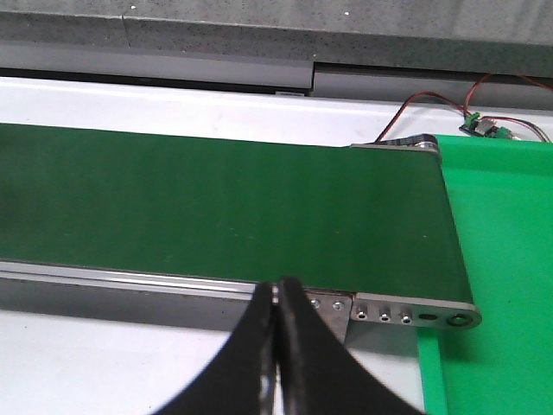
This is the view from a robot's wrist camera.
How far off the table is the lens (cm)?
The camera is at 31.2cm.
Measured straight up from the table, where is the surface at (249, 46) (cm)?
It's 6.6cm up.
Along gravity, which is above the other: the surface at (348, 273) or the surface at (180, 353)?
It's the surface at (348, 273).
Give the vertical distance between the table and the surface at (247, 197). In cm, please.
It's 6.6cm up.
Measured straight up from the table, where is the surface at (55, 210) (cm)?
Its height is 6.6cm.
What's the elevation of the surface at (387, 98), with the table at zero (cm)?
Its height is 0.0cm.
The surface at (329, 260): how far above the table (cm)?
It's 6.7cm up.
